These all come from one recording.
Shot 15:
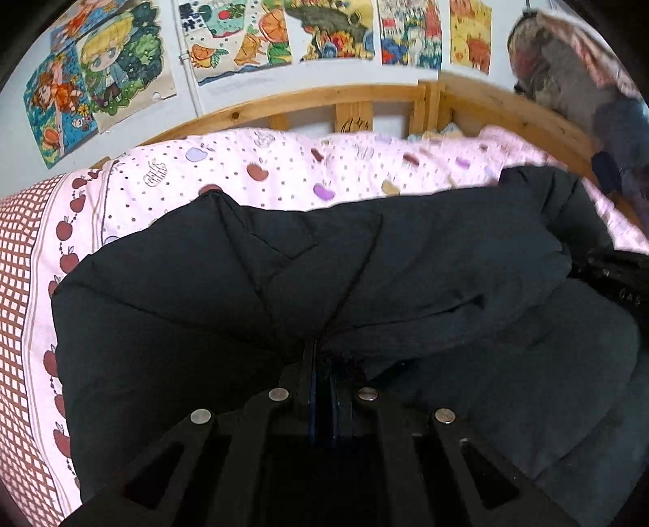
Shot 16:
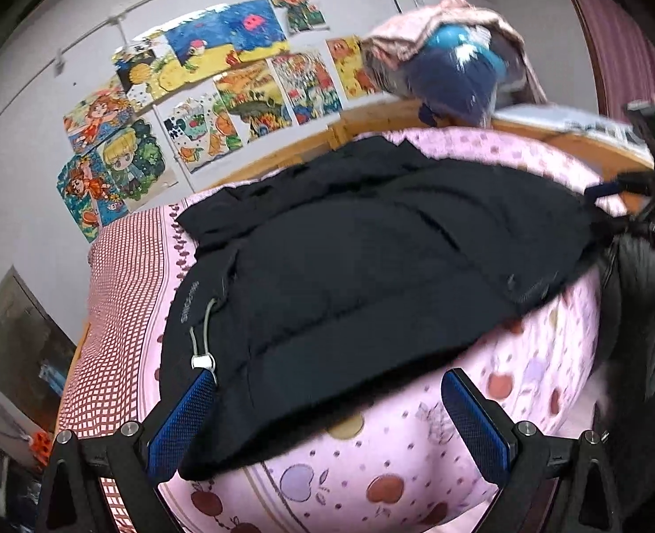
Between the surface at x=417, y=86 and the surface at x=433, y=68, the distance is 8.9 centimeters.
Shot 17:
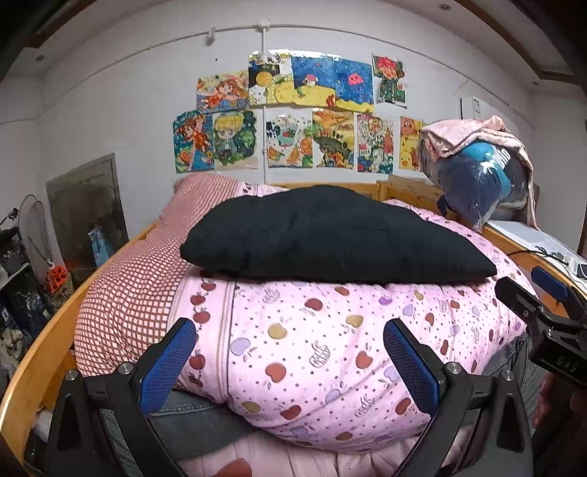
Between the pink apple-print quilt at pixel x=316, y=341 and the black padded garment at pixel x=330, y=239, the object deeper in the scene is the black padded garment.
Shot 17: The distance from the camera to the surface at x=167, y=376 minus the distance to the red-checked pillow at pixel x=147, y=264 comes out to -23.8 centimeters.
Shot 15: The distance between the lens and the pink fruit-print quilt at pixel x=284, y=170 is 19.4 centimeters.
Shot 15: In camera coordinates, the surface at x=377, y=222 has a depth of 11.8 centimeters.
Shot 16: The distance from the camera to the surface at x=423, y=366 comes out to 14.4 centimeters.
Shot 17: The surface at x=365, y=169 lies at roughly 128.4 centimeters from the camera.
